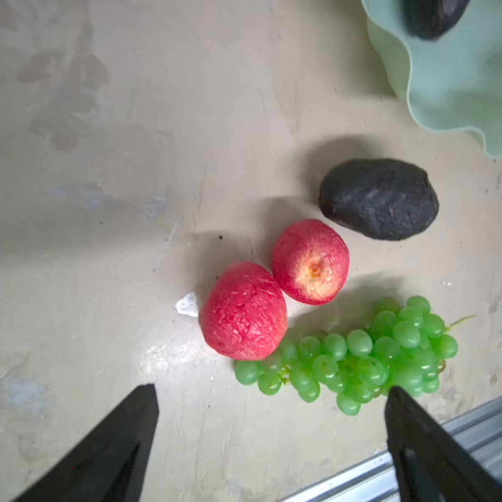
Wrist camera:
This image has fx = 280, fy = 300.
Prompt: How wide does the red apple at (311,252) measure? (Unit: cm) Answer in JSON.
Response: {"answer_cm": 5.2}

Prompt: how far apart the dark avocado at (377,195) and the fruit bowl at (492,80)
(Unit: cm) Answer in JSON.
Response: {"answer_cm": 18.5}

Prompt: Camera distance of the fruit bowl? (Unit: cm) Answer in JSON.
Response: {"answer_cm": 25.8}

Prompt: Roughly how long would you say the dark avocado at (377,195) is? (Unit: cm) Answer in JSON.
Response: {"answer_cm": 8.2}

